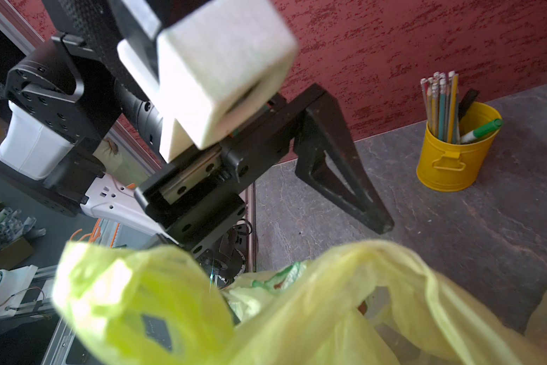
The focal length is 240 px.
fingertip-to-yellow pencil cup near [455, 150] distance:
447 mm
